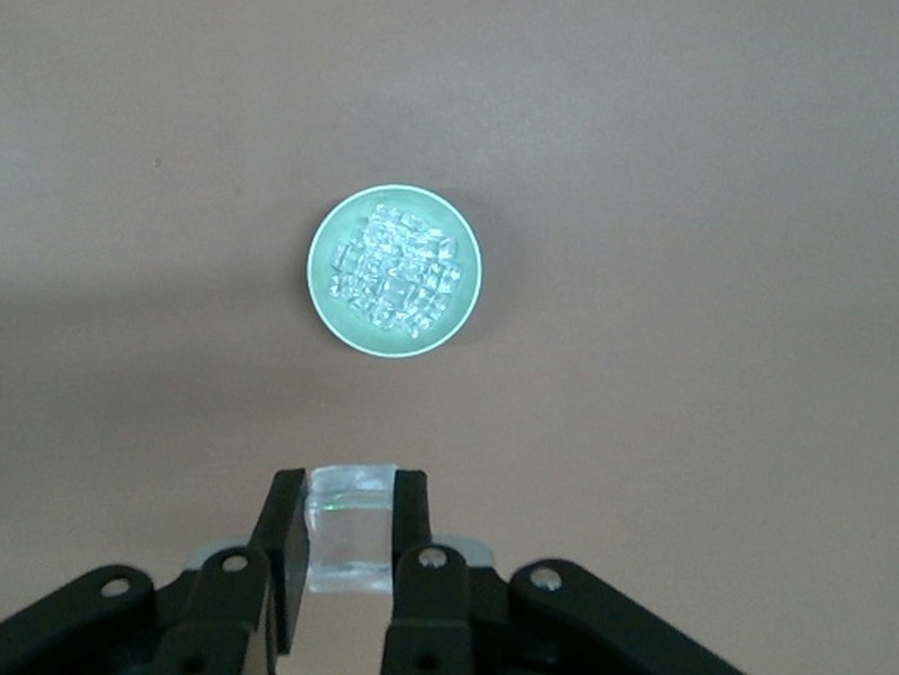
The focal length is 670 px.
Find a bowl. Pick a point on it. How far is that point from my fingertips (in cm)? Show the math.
Where the fingertips would meet: pixel (349, 507), depth ≈ 16.4 cm
Bowl: pixel (345, 226), depth ≈ 54.3 cm
Forward = object depth - fingertip depth = 54.3 - 16.4 = 37.9 cm
Right of the fingertips ≈ -2.8 cm
Down from the fingertips ≈ -9.1 cm
Total distance = √(forward² + right² + down²) = √(37.9² + (-2.8)² + (-9.1)²) = 39.1 cm
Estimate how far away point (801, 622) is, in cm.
61.1
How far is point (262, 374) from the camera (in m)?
0.579
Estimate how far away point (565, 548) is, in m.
0.600
